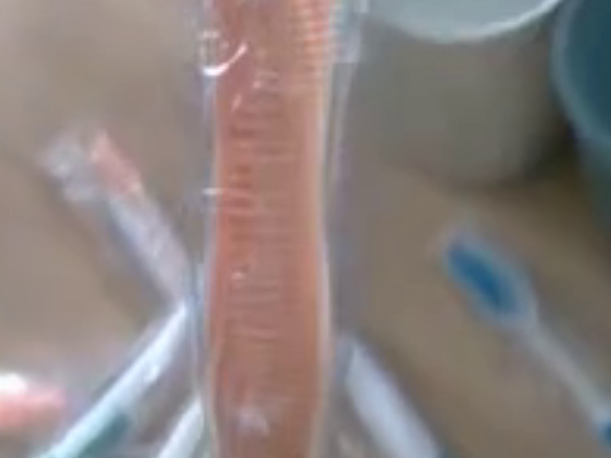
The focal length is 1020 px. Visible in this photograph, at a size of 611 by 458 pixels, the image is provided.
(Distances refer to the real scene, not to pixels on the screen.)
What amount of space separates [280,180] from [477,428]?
191 mm

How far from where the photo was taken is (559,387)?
10.50 inches

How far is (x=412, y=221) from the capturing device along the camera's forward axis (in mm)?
300

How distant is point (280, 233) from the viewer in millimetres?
89

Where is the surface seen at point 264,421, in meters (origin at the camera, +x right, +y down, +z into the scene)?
(-0.004, 0.017, 0.087)

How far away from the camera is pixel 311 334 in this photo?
8.8 centimetres

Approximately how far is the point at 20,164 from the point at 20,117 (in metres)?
0.020

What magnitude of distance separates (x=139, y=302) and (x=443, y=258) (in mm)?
89

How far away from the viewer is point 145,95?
34.1 centimetres

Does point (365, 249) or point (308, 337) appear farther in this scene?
point (365, 249)

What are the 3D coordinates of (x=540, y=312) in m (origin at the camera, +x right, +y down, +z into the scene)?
(0.061, 0.023, 0.276)

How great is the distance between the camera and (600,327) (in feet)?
0.892

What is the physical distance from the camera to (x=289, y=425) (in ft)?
0.284

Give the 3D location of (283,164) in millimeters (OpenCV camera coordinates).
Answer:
(-2, -5, 89)

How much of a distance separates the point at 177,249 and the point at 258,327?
22.1cm

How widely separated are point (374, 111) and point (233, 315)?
8.19 inches

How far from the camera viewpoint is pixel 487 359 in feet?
0.902

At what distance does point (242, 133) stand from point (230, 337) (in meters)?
0.018

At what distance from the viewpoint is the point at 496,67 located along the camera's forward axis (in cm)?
24.0
